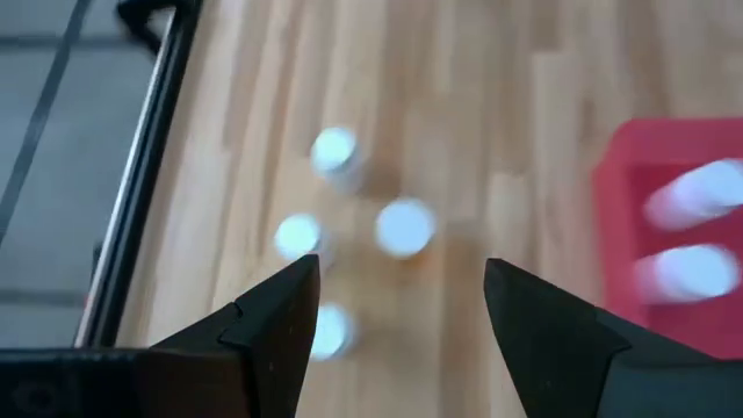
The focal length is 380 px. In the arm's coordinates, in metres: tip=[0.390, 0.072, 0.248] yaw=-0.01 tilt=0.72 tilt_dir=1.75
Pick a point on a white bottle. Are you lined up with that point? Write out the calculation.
White bottle: at (702, 195)
Going straight down, the gripper lands at: (430, 329)
Offset right in the image ≈ 0.210 m
Offset up in the image ≈ 0.090 m
Image right, in the arm's axes = (cos(yaw), sin(yaw)) = (cos(-0.01), sin(-0.01)) = (1.000, -0.010)
Image up, in the arm's axes = (-sin(yaw), cos(yaw)) = (0.010, 1.000)
Move = offset right · image right + offset up · image up = 0.210 · (1.000, -0.010) + 0.090 · (0.010, 1.000) = (0.211, 0.088) m
Target = tip + move = (0.390, 0.072) + (0.211, 0.088) = (0.601, 0.160) m
Length of the move = √(0.211² + 0.088²) = 0.229 m
Lined up (within 0.02 m)? 0.229 ≥ 0.02, so no
